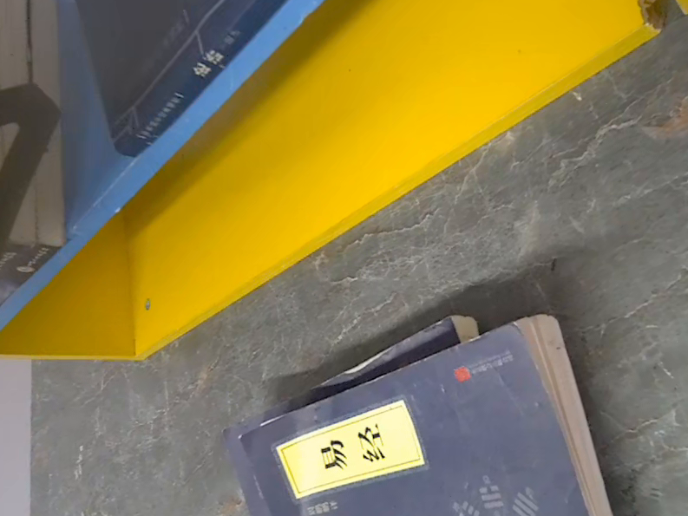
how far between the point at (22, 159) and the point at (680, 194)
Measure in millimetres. My estimate is 264 mm.
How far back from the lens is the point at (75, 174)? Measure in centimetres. The depth is 32.2 cm.
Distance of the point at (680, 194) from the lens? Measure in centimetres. 23.3 cm from the camera.
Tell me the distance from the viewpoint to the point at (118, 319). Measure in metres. It's roughly 0.551 m from the lens.
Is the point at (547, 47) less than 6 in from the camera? nope
